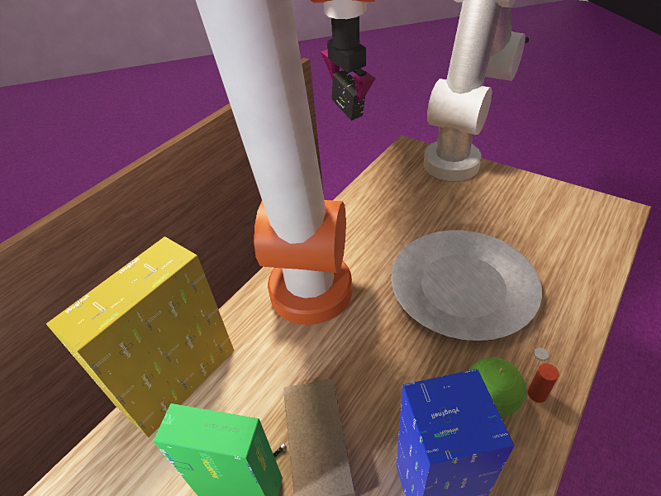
Work out how far the cylinder at (543, 383) is from the plate at (466, 285). In cm, please. Roughly is fine.
approx. 21 centimeters
Is the gap between the camera and the cylinder at (543, 383) smaller than 100 centimeters? (yes/no)
yes
I'd like the distance from the camera to the plate at (466, 285). In cm, please. Roughly is fine.
approx. 75 centimeters
What distance is the box at (450, 437) from the camera at? In cm, please. Roughly is fine.
approx. 39 centimeters
How much extra depth does pixel (537, 288) have over pixel (254, 447)? In cm, please. Roughly is fine.
approx. 28 centimeters
Measure the straight-line distance from pixel (254, 447) to pixel (450, 289). In cm, please. Roughly is fine.
approx. 43 centimeters
Give the depth of pixel (249, 106) relative to the camera. In cm, please. Roughly is fine.
approx. 44 centimeters
Which is the closer of the two, pixel (450, 289) or pixel (206, 442)?
pixel (206, 442)
